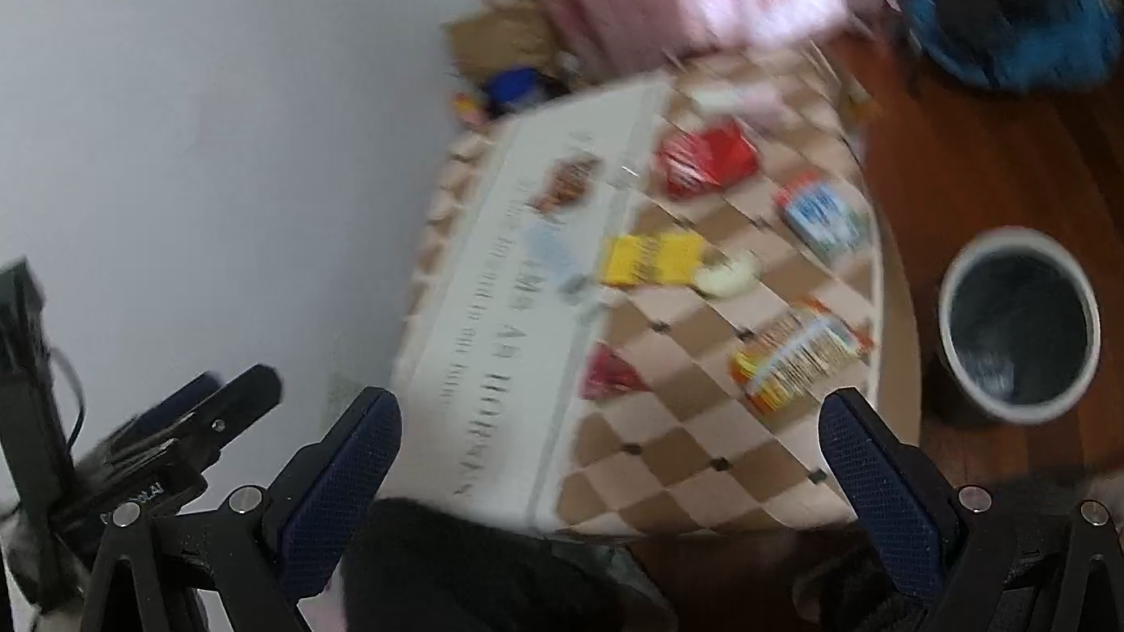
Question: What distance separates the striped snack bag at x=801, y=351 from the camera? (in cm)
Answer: 40.5

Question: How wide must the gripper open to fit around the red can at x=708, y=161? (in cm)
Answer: 10.1

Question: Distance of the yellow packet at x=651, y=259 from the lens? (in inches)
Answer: 19.8

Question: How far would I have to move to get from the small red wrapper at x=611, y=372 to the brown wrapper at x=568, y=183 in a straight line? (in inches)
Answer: 10.2

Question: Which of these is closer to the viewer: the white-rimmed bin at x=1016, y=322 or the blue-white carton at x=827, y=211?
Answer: blue-white carton

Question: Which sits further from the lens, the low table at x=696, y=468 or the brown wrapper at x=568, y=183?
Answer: brown wrapper

